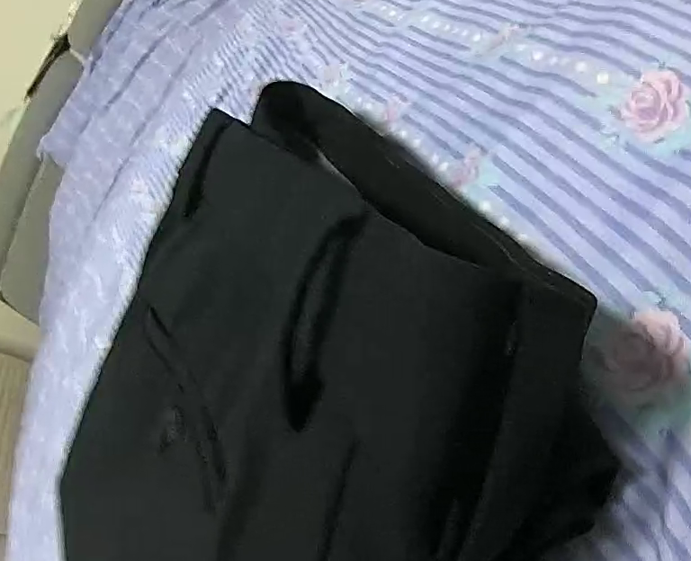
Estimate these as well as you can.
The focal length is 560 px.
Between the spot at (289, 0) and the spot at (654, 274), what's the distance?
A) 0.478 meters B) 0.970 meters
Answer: A) 0.478 meters
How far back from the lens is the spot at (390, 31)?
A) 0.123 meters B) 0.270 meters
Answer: B) 0.270 meters
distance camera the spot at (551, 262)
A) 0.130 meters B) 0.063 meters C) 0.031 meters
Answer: A) 0.130 meters
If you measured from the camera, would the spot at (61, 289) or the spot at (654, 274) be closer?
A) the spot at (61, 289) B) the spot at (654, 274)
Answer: B) the spot at (654, 274)
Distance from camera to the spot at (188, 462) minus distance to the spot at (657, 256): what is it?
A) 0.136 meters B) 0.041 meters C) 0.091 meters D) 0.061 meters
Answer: C) 0.091 meters
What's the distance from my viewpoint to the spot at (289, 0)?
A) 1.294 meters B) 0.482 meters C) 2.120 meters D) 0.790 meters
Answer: B) 0.482 meters
